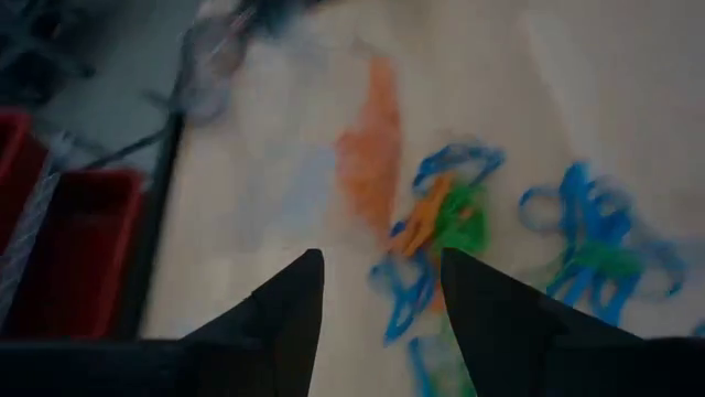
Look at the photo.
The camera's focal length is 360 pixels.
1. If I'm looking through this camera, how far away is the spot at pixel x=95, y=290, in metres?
1.090 m
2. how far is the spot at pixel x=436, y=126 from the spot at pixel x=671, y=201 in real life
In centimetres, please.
18.8 cm
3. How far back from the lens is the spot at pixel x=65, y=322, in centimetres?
101.6 cm
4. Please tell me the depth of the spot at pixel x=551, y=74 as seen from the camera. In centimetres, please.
31.6 cm
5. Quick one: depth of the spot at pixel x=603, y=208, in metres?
0.254 m
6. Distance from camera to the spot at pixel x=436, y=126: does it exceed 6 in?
yes
